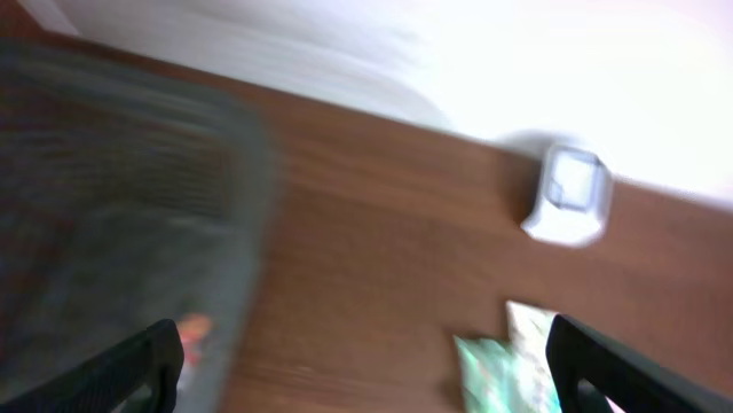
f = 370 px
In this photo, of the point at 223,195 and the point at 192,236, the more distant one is the point at 192,236.
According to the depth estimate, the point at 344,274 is 0.52 meters from the camera.
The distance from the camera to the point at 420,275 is 0.53 meters.
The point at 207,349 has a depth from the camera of 0.42 meters.
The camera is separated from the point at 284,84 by 0.60 meters.
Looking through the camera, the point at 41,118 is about 0.33 meters away.
